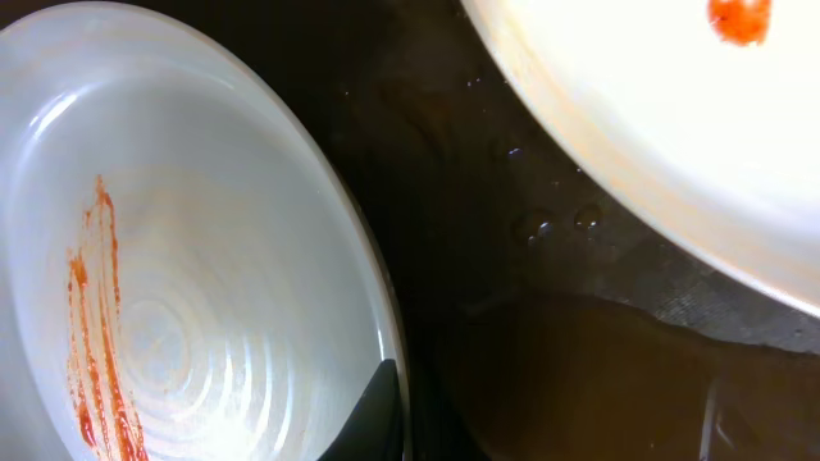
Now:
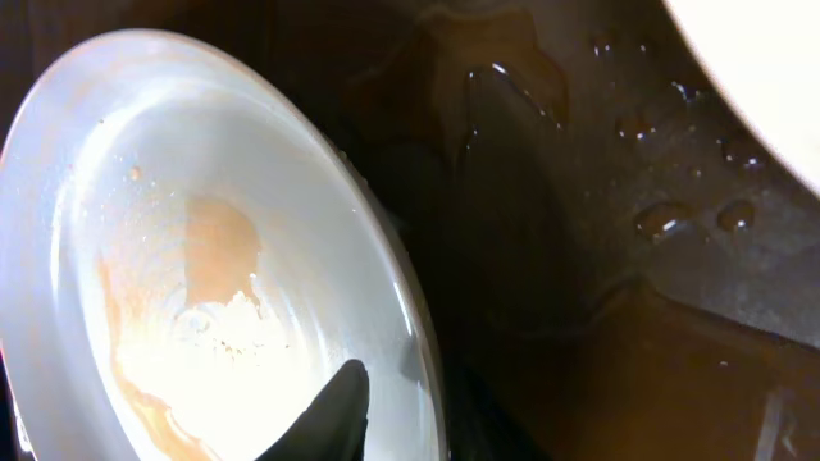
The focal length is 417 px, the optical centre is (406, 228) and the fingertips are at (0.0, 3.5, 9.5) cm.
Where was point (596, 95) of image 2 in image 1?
[472, 121]
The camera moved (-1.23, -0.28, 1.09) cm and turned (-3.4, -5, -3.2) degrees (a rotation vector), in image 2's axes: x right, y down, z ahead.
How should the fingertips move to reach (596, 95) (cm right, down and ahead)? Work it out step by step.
Same point in image 1: (472, 121)
Lens distortion: small
Corrected for the turn = (472, 121) rotated by (3.4, 5, 3.2) degrees = (518, 97)
Disparity in x = 518 - 596 = -78 px
Pixels from centre = 518 - 406 = 112 px
Depth = (focal length * move right - pixels from centre * move ahead) / disparity = (417 * (-1.23) - 112 * 1.09) / (-78) = (-512.91 - 122.08) / (-78) = -634.99 / (-78) = 8.1 cm
Right of the camera = (x - centre x) * depth / focal length = (596 - 406) * 8.1 / 417 = 3.7 cm
Down from the camera = (y - centre y) * depth / focal length = (95 - 228) * 8.1 / 417 = -2.6 cm
Offset = (right, down, depth) - fingertips = (3.7, -2.6, 8.1) - (0.0, 3.5, 9.5) = (3.7, -6.1, -1.4) cm
Between the fingers? no
